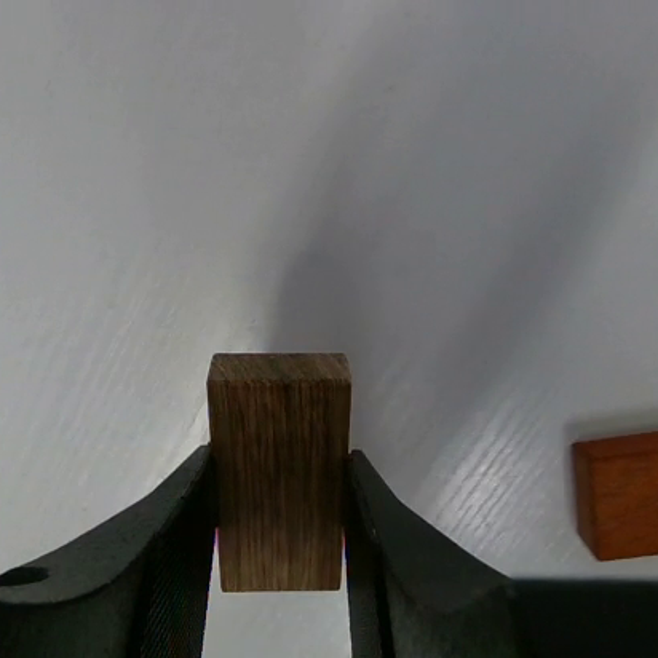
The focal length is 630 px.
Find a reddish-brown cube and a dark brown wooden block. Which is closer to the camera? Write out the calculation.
Reddish-brown cube: at (641, 494), depth ≈ 16.1 cm
Dark brown wooden block: at (278, 419), depth ≈ 13.0 cm
Compare the depths: 13.0 < 16.1
Answer: dark brown wooden block
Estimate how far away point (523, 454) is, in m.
0.172
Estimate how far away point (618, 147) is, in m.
0.152
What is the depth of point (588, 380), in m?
0.166
